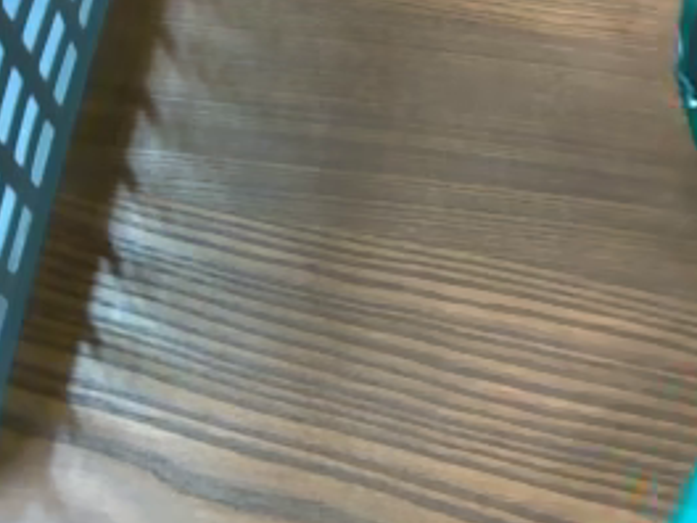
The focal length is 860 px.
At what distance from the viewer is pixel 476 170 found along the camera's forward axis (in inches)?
15.47

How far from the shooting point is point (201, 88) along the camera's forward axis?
412 mm

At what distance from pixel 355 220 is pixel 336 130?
0.045 metres

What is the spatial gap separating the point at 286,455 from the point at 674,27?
273 millimetres

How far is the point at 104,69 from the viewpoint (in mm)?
417

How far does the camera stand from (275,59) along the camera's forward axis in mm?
414

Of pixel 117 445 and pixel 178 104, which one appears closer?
pixel 117 445

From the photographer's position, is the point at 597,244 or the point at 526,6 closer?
the point at 597,244

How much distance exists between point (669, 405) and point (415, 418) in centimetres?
10.9

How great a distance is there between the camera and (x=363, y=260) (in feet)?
1.262

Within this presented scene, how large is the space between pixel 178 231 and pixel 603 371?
19.8 cm

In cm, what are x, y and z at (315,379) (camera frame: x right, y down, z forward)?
(-1.4, 5.1, 37.2)

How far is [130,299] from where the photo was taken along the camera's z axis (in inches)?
15.20

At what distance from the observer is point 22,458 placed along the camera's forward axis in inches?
14.57

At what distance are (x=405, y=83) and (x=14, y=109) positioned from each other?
0.573ft

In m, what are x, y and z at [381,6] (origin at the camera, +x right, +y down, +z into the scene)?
(0.017, -0.125, 0.418)

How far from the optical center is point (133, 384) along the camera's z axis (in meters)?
0.376

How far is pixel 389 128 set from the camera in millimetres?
401

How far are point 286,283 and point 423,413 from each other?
8.3 cm

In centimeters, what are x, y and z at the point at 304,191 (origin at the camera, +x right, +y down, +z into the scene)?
(-1.9, -3.2, 39.5)
